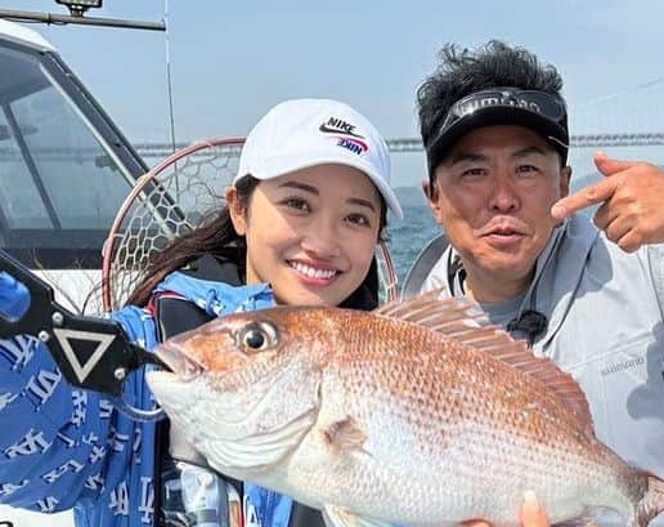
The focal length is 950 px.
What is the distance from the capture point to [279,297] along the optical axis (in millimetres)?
2096

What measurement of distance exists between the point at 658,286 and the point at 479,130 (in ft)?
2.20

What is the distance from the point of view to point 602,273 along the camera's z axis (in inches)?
106

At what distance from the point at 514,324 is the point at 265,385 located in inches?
48.0

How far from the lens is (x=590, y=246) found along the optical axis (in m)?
2.74

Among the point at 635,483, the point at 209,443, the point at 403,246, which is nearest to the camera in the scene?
the point at 209,443

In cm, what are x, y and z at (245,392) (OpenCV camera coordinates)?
(-15, 22, 163)

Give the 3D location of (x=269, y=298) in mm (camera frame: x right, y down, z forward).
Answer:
(-132, 77, 2098)

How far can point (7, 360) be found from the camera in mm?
1587

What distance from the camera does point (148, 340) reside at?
1.94m

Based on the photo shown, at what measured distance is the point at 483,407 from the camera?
1.78 meters

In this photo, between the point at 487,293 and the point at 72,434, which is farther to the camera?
the point at 487,293

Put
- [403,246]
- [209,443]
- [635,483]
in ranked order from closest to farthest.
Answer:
[209,443], [635,483], [403,246]

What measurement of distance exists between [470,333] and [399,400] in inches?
11.8

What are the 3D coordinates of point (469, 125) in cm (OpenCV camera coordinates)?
(38, -38, 264)

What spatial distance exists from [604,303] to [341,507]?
50.4 inches

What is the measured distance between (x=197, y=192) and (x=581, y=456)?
204 centimetres

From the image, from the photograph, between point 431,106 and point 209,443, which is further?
point 431,106

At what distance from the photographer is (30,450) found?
1701mm

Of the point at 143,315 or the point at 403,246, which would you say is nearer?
the point at 143,315

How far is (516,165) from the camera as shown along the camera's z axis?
2647 mm

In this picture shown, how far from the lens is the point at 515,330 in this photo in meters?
2.68

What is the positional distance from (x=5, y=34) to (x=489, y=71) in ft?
8.64
